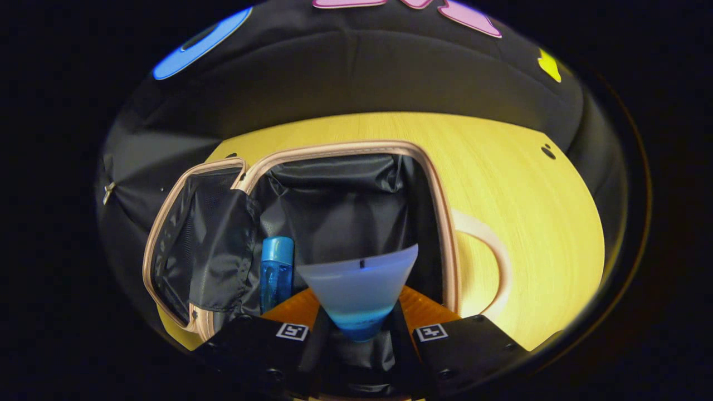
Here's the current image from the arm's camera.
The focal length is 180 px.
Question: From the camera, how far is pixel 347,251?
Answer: Approximately 201 mm.

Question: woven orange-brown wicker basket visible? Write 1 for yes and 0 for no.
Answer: 0

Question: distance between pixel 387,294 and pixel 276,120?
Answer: Approximately 470 mm.

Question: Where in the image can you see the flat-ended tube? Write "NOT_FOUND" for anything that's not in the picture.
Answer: 357,289

